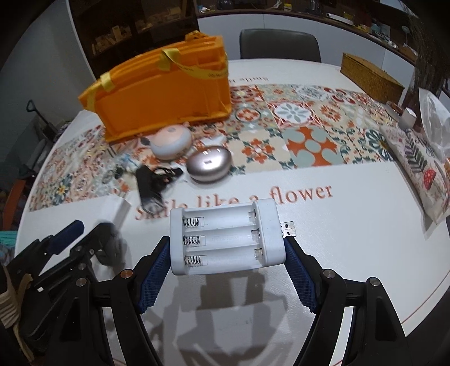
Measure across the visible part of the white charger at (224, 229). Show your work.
True span ≈ 4.6 cm
Endpoints: (222, 205), (229, 272)
Span in pixels = √((229 − 222)² + (272 − 205)²) = 67 px
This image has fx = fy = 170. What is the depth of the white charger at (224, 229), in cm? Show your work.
Distance = focal length × true span ÷ span in pixels = 170 × 4.6 ÷ 67 = 11.7 cm
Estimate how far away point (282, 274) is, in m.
0.166
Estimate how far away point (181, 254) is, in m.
0.101
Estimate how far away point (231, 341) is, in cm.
13.2
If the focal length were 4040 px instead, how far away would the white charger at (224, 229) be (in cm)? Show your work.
Distance = focal length × true span ÷ span in pixels = 4040 × 4.6 ÷ 67 = 277.4 cm
